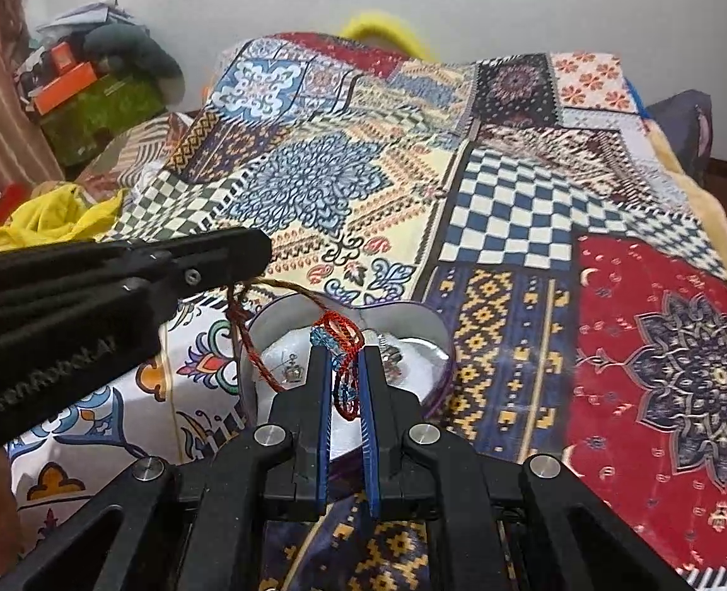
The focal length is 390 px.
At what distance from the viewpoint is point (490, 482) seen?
0.071m

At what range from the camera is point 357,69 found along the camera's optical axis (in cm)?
55.5

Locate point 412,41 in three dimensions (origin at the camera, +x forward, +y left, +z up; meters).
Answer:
(1.127, -0.182, 0.864)

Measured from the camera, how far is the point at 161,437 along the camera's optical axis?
16.7cm

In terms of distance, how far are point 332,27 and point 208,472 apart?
1457mm

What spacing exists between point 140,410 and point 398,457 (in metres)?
0.161

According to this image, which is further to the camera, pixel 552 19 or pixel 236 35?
pixel 236 35

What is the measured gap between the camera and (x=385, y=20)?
3.558ft

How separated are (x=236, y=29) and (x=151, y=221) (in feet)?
4.076

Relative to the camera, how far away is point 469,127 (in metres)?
0.470

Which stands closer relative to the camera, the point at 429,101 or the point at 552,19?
the point at 429,101

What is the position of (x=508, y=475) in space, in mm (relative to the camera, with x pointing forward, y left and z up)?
(73, -31, -39)

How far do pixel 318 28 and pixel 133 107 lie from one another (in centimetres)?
86.1

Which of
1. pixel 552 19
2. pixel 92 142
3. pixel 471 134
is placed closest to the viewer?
pixel 471 134

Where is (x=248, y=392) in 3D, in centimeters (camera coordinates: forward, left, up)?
(17.2, 5.3, -4.5)

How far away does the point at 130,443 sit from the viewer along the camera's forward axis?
0.521ft

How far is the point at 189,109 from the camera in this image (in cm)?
153.3

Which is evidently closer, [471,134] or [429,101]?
[471,134]

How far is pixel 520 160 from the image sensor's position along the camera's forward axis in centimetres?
30.5

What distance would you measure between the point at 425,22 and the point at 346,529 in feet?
4.512

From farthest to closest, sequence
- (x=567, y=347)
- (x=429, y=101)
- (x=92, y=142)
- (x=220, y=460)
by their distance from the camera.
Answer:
(x=92, y=142) > (x=429, y=101) > (x=567, y=347) > (x=220, y=460)

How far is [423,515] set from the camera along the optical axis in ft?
0.230

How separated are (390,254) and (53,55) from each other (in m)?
1.605
